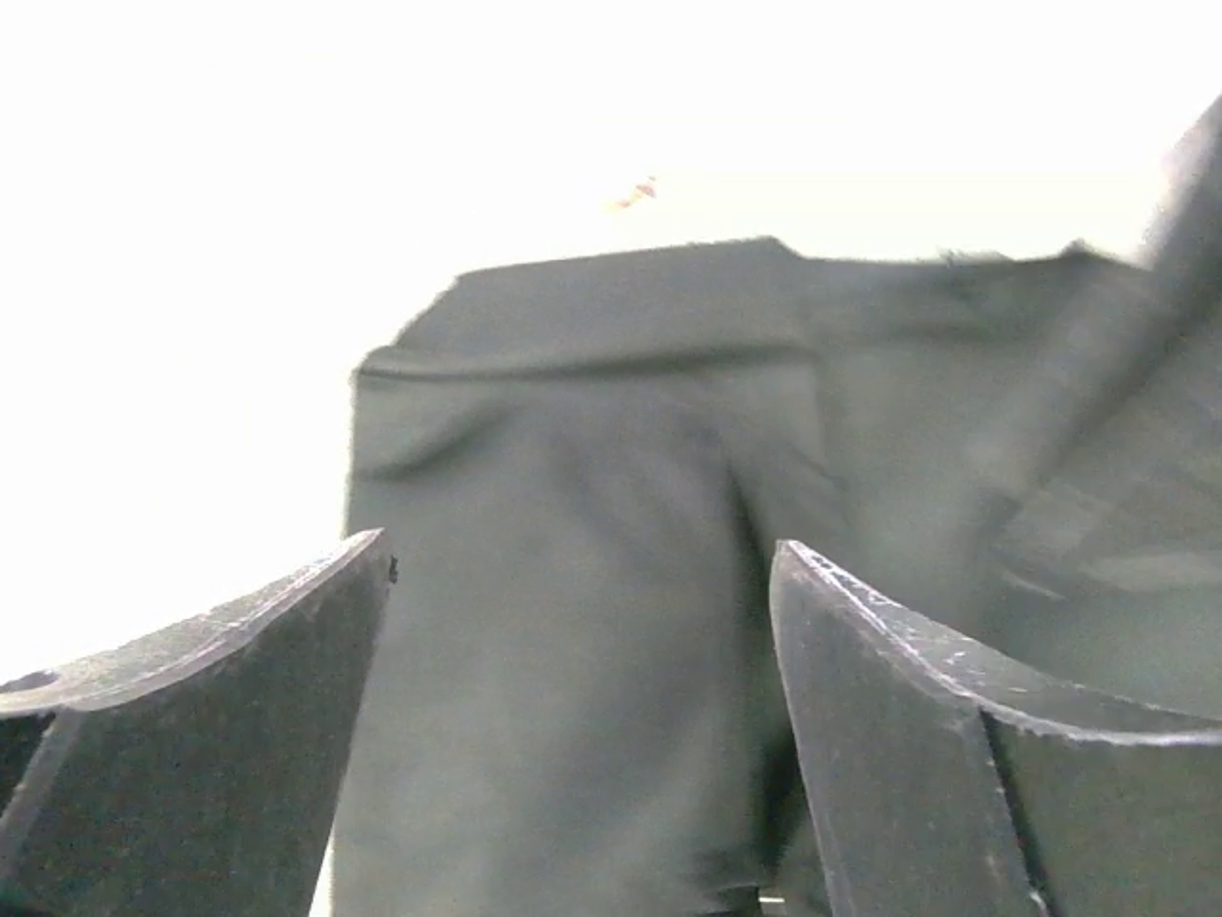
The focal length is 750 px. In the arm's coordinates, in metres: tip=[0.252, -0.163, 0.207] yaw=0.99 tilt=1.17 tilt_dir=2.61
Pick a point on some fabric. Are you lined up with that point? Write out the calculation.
Fabric: pixel (592, 440)
Going straight down, the gripper lands at: (636, 610)
Error right in the picture: about -0.018 m
Error up in the picture: about 0.068 m
Picture right, in the arm's axes = (cos(yaw), sin(yaw)) = (cos(0.99), sin(0.99)) = (0.549, 0.836)
Picture up, in the arm's axes = (-sin(yaw), cos(yaw)) = (-0.836, 0.549)
Move = error right * picture right + error up * picture up = -0.018 * (0.549, 0.836) + 0.068 * (-0.836, 0.549) = (-0.067, 0.022) m
Target = tip + move = (0.252, -0.163) + (-0.067, 0.022) = (0.185, -0.141) m
Distance to move = sqrt((-0.067)^2 + 0.022^2) = 0.071 m
Lined up (within 0.02 m)? 0.071 >= 0.02, so no
